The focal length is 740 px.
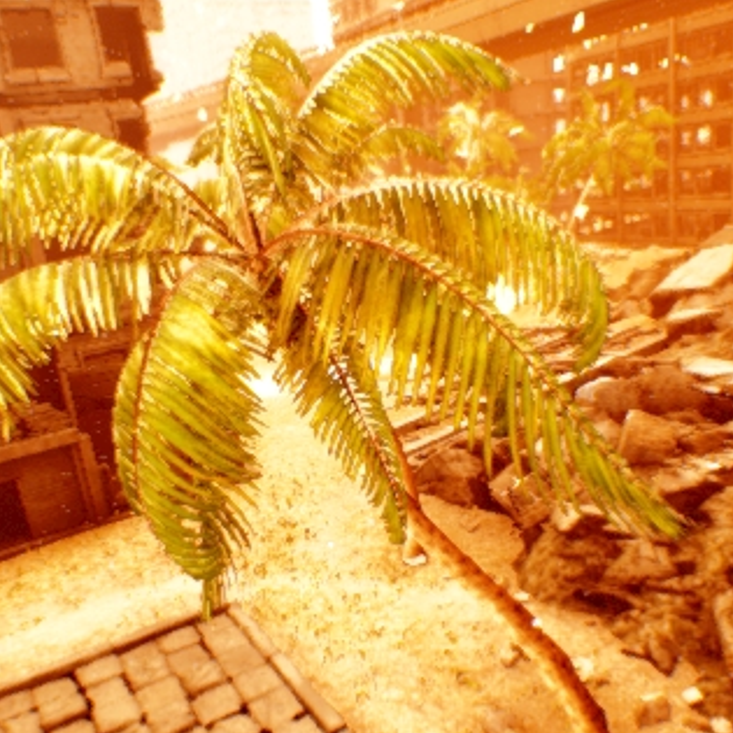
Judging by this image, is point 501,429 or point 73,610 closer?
point 501,429

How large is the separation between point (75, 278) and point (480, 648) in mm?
10003

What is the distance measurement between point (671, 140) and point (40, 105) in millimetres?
48786

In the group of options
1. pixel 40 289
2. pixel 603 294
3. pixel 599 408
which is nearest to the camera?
pixel 40 289

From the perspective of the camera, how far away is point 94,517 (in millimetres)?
22469

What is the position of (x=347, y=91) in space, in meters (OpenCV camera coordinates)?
(-0.21, -2.86, 8.01)

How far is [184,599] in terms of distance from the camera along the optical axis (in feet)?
56.5

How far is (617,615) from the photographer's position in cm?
1415

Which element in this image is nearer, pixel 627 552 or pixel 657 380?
pixel 627 552

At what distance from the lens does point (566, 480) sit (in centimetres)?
740

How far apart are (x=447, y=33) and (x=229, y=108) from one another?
50.4 metres

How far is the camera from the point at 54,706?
13407 mm

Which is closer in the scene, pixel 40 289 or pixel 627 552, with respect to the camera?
pixel 40 289

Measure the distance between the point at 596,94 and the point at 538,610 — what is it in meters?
56.1

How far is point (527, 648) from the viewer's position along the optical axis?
1021 cm

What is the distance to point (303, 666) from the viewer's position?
14257 millimetres

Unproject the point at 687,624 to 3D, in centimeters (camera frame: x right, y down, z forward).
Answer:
(579, 472, 1351)

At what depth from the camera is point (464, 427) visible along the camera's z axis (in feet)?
83.1

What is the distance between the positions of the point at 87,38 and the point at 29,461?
1206 centimetres

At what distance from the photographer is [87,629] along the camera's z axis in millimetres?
16352

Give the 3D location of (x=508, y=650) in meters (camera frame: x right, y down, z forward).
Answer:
(2.56, 5.20, 13.41)

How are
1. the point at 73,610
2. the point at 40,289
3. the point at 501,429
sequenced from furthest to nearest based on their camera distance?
1. the point at 73,610
2. the point at 501,429
3. the point at 40,289

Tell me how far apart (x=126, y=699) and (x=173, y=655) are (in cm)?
145
